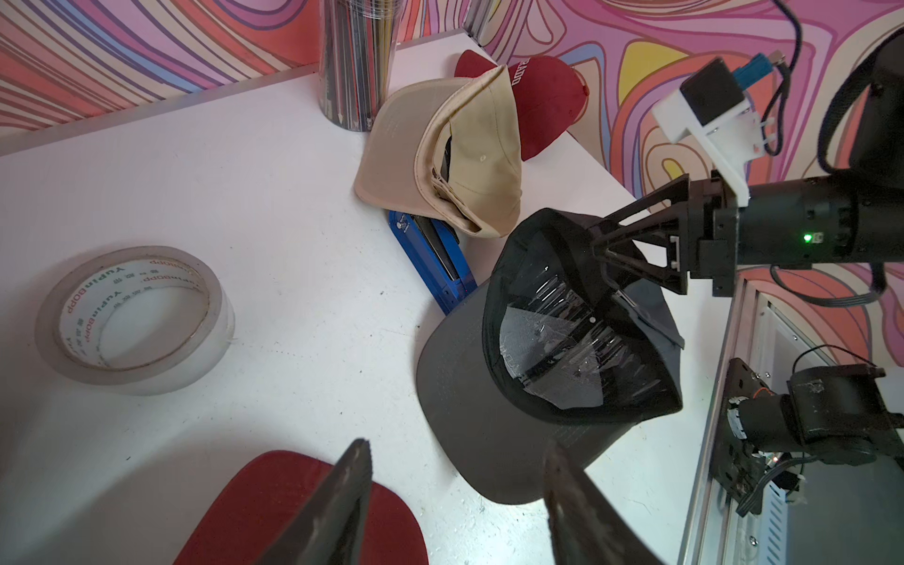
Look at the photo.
### Suppose a light puff of air blows the cap located at (x=440, y=161) slightly toward the camera's left. Do the cap located at (x=440, y=161) and the tape roll end up further apart or closer together?
Closer together.

### Which direction would be a mistaken instruction for sliding from the cap located at (x=440, y=161) over to the tape roll in this image, left or right?
Right.

### Reading the picture upward from its lower edge, which comes last, the cap located at (x=440, y=161) or the tape roll?
The cap.

